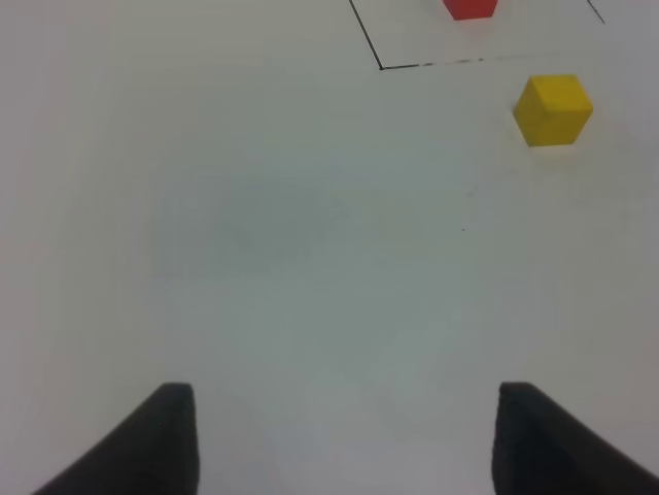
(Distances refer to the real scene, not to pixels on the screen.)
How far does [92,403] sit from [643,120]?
459 millimetres

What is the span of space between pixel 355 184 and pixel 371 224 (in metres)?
0.037

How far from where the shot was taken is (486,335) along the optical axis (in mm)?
387

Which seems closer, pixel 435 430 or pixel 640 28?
pixel 435 430

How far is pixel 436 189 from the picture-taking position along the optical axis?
0.452 meters

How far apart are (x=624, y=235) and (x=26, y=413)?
0.394 metres

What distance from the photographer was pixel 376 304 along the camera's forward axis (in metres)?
0.394

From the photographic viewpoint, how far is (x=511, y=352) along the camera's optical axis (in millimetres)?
383

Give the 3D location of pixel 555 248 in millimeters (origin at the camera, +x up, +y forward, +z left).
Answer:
(-3, 431, -155)

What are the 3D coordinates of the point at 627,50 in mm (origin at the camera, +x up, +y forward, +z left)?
(173, 566, -268)

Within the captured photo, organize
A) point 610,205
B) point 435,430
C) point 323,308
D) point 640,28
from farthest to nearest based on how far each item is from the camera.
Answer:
point 640,28 > point 610,205 > point 323,308 > point 435,430

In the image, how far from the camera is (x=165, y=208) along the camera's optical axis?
1.385ft

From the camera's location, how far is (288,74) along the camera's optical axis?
509 millimetres

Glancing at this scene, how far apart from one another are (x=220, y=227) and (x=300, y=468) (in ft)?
0.541

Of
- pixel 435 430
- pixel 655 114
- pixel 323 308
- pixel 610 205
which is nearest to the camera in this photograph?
pixel 435 430

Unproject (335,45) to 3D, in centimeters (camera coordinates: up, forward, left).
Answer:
(16.8, 53.4, -0.6)

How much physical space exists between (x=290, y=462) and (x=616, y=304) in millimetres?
232

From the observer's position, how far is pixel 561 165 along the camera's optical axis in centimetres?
47.6

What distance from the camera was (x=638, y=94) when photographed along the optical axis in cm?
53.1

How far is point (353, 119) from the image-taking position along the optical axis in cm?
48.6

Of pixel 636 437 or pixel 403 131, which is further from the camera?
pixel 403 131

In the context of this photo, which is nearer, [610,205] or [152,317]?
[152,317]
